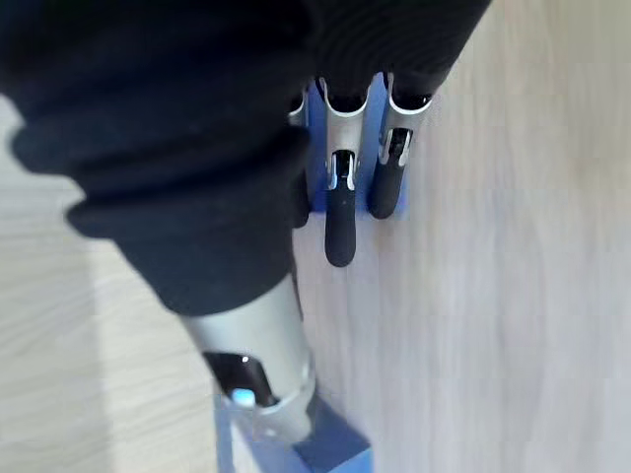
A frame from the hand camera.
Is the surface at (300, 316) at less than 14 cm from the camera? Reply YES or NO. YES
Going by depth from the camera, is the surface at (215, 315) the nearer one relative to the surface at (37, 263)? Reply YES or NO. YES
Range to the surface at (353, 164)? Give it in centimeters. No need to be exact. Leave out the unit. 13
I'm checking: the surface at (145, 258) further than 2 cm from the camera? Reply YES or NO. YES
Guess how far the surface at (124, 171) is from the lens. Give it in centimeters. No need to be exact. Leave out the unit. 5
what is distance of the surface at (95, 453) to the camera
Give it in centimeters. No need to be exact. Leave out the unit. 29
